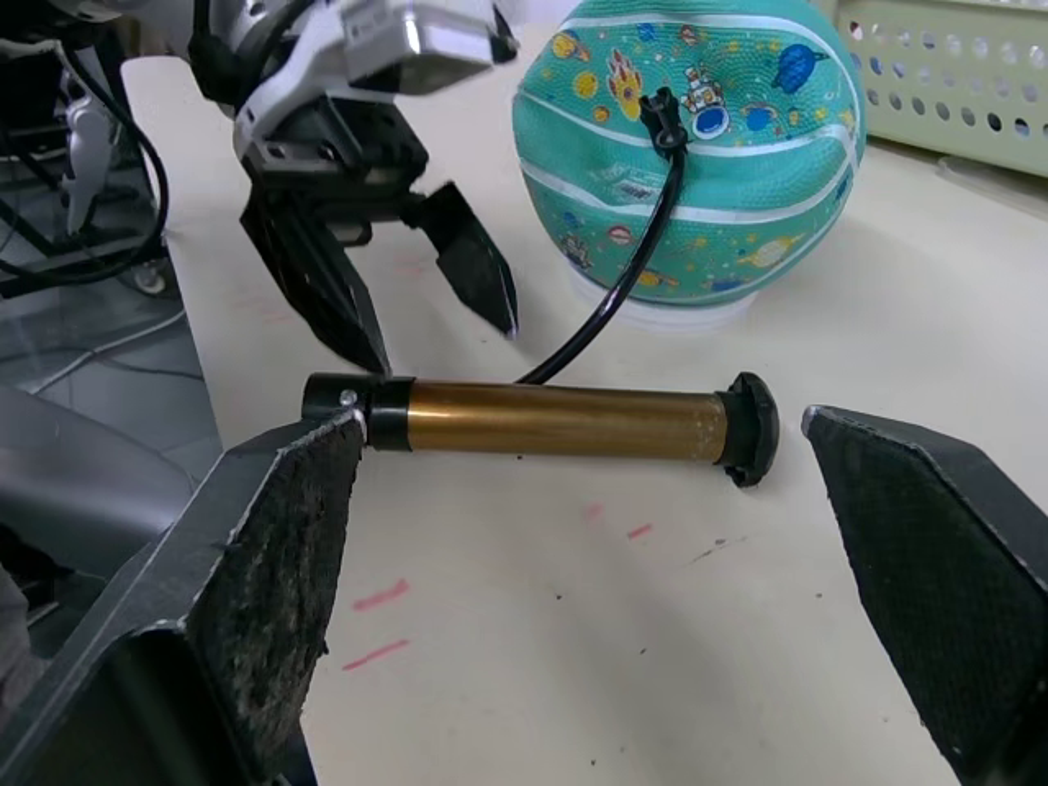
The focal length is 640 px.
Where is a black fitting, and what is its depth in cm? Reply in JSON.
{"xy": [750, 446], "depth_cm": 24.8}
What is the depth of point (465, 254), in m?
0.28
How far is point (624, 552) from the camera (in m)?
0.24
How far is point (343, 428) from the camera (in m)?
0.09
